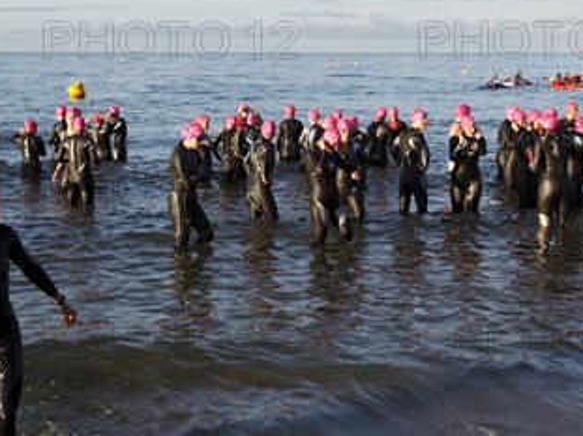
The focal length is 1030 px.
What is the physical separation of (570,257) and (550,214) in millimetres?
1136

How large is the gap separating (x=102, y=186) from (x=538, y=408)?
16103 mm

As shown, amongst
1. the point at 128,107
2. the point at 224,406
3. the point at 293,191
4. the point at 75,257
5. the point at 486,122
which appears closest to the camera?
the point at 224,406

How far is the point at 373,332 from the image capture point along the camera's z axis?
11286mm

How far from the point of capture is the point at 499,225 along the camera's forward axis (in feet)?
59.5

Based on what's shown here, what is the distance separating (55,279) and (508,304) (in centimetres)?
602

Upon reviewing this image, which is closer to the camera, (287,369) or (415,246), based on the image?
(287,369)

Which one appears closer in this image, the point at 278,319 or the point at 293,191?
the point at 278,319

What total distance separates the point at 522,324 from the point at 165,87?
6627cm

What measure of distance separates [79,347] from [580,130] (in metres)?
12.9

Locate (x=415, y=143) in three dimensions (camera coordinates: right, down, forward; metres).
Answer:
(2.18, -1.32, 18.31)

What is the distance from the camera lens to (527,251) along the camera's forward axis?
15.9m

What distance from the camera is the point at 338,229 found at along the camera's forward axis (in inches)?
613

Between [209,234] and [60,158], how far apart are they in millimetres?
5963

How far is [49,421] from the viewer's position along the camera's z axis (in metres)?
8.33

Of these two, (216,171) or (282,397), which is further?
(216,171)

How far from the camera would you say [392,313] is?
12144 millimetres

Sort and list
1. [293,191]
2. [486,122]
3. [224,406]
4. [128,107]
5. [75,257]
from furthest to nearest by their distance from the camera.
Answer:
[128,107]
[486,122]
[293,191]
[75,257]
[224,406]

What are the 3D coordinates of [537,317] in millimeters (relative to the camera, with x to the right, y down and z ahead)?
(2847, 1157, 12107)

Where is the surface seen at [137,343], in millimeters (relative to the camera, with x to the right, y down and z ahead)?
(-1597, 1305, 10563)

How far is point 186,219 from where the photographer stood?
15347mm

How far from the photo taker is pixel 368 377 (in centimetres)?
970

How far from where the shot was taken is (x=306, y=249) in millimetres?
15798
